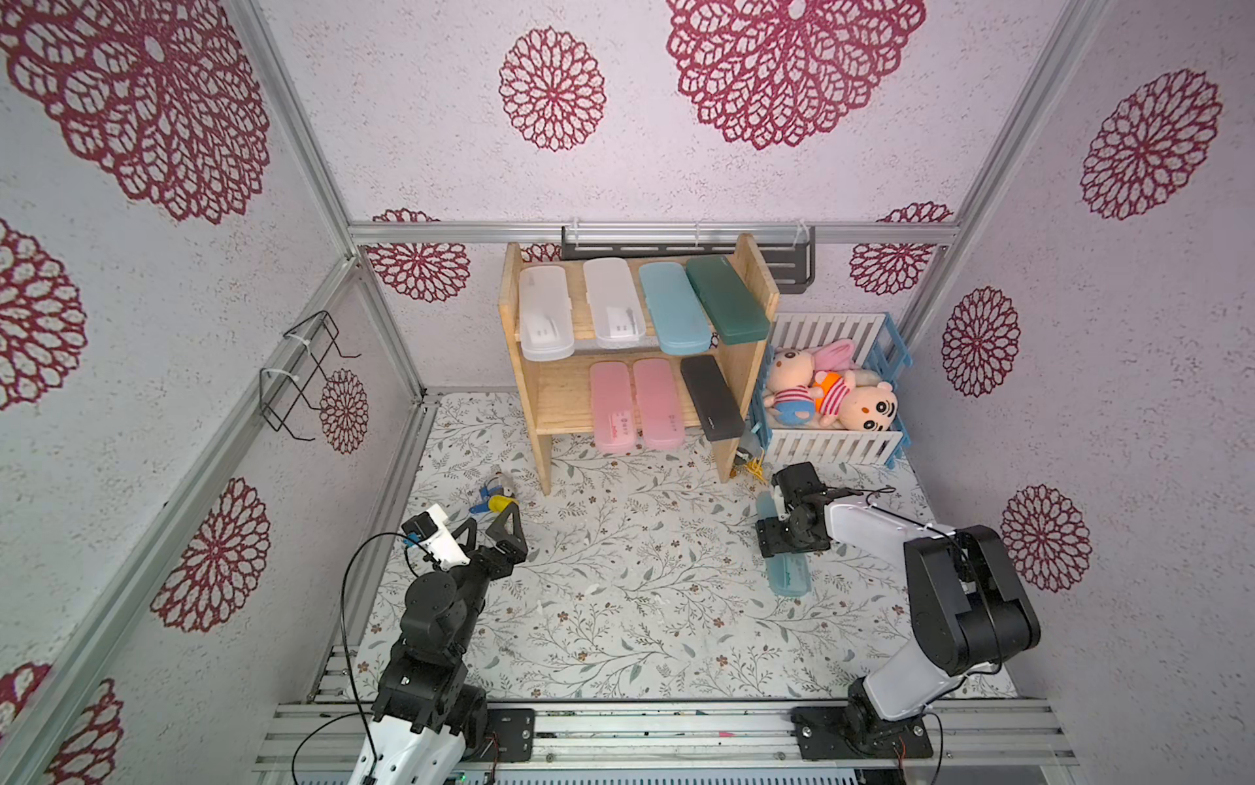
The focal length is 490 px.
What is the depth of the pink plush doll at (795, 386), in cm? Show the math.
Actual size: about 16.9 cm
Edges: (795, 349), (795, 424)
Size in pixels = 424 - 349 = 75 px
Depth = focal length * actual size / size in pixels = 490 * 16.9 / 75 = 110.4 cm
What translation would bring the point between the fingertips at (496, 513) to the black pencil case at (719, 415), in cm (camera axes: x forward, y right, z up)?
13.9, 37.0, 15.8
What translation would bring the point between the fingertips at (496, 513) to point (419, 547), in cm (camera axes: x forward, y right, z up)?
-12.8, -6.4, -2.2
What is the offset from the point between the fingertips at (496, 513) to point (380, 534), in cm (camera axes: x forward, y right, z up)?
-19.5, -8.0, 0.8
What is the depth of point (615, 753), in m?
0.749
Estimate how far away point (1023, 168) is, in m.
0.833
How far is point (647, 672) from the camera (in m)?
0.820
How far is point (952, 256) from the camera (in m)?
0.971
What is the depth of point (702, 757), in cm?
74.4
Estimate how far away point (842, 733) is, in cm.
74.3
